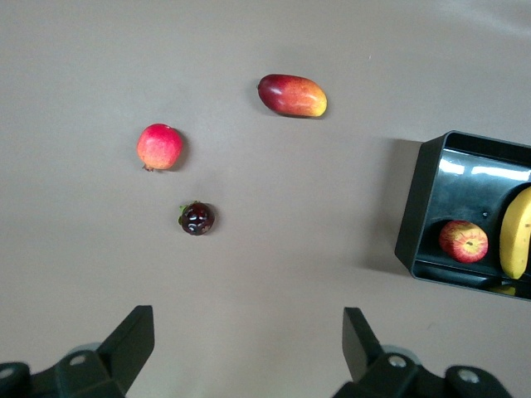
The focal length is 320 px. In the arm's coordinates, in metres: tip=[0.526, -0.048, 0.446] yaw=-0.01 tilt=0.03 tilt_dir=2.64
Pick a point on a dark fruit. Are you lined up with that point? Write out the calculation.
Dark fruit: pixel (196, 220)
Where the gripper would land: (269, 217)
Gap right in the image ≈ -0.129 m
Gap up in the image ≈ 0.003 m
Image right, in the arm's axes = (cos(yaw), sin(yaw)) = (cos(-0.01), sin(-0.01)) = (1.000, -0.010)
Image up, in the arm's axes = (-sin(yaw), cos(yaw)) = (0.010, 1.000)
Move = gap right × image right + gap up × image up = -0.129 × (1.000, -0.010) + 0.003 × (0.010, 1.000) = (-0.129, 0.004) m
Target = tip + move = (0.526, -0.048) + (-0.129, 0.004) = (0.397, -0.044) m
Length of the move = √((-0.129)² + 0.004²) = 0.129 m
Lined up (within 0.02 m)? 0.129 ≥ 0.02, so no
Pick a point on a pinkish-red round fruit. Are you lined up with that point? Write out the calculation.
Pinkish-red round fruit: pixel (159, 145)
Where the gripper would land: (269, 217)
Gap right in the image ≈ -0.179 m
Gap up in the image ≈ 0.132 m
Image right, in the arm's axes = (cos(yaw), sin(yaw)) = (cos(-0.01), sin(-0.01)) = (1.000, -0.010)
Image up, in the arm's axes = (-sin(yaw), cos(yaw)) = (0.010, 1.000)
Move = gap right × image right + gap up × image up = -0.179 × (1.000, -0.010) + 0.132 × (0.010, 1.000) = (-0.178, 0.134) m
Target = tip + move = (0.526, -0.048) + (-0.178, 0.134) = (0.348, 0.086) m
Length of the move = √((-0.178)² + 0.134²) = 0.223 m
Lined up (within 0.02 m)? 0.223 ≥ 0.02, so no
